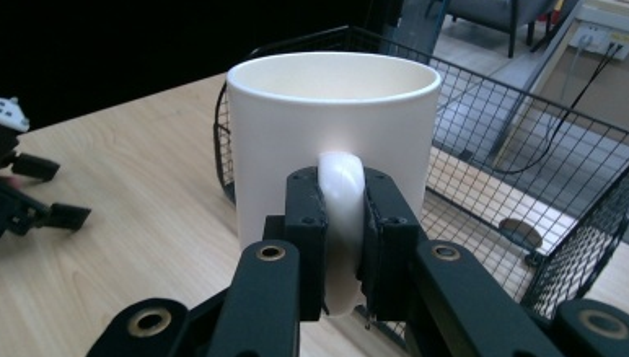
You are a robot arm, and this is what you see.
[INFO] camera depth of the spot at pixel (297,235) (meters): 0.071
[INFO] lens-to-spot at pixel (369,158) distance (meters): 0.099
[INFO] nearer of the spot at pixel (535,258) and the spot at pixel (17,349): spot at pixel (17,349)
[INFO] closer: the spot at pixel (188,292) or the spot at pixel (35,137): spot at pixel (188,292)
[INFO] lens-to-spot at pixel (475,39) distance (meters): 3.062
